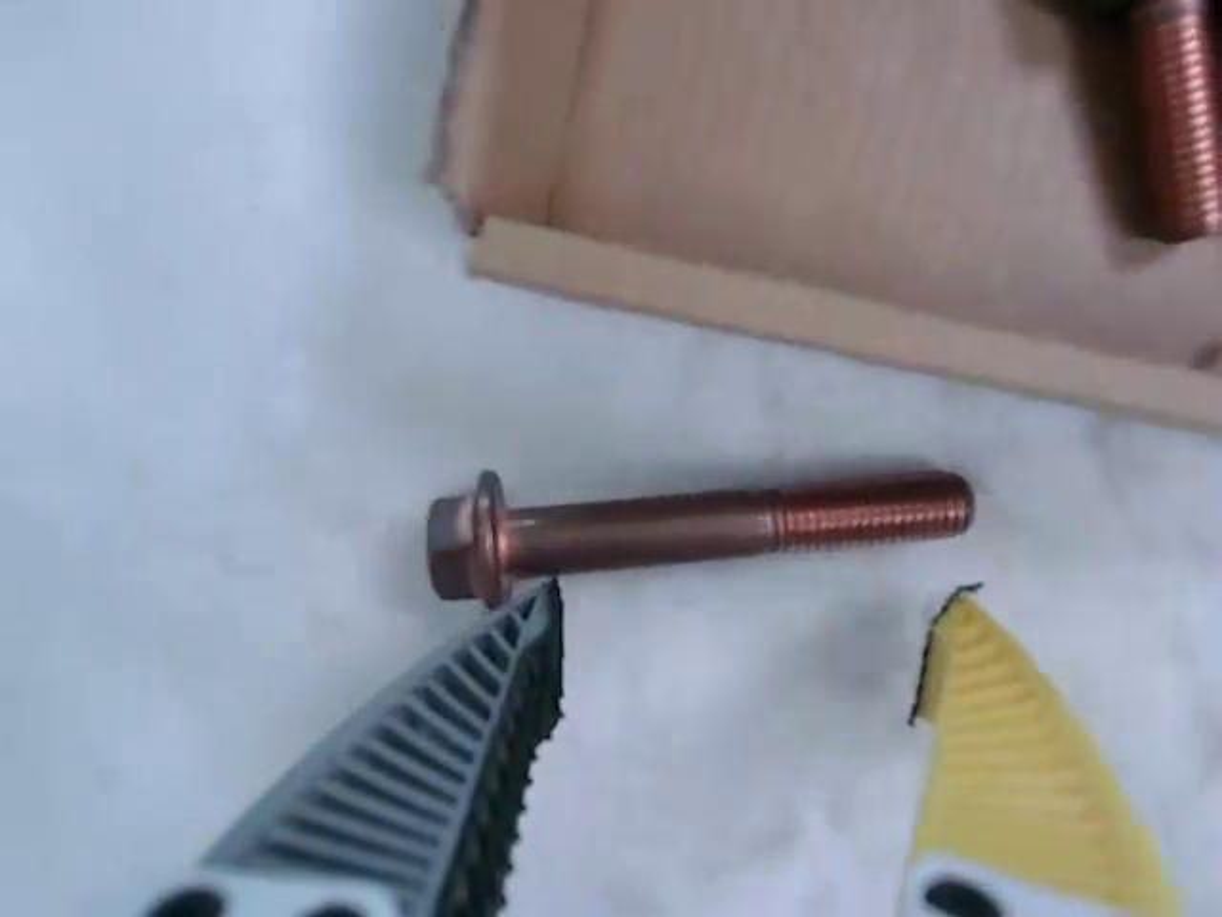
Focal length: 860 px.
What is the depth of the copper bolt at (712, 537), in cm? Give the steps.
Physical size ≈ 9.6 cm
Endpoints: (426, 539), (947, 537)
Size in pixels = √((947 − 426)² + (539 − 537)²) = 521 px
Depth = focal length × physical size ÷ size in pixels = 860 × 9.6 ÷ 521 = 15.8 cm
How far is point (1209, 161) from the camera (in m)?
0.156
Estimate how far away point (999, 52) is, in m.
0.161
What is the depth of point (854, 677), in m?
0.171
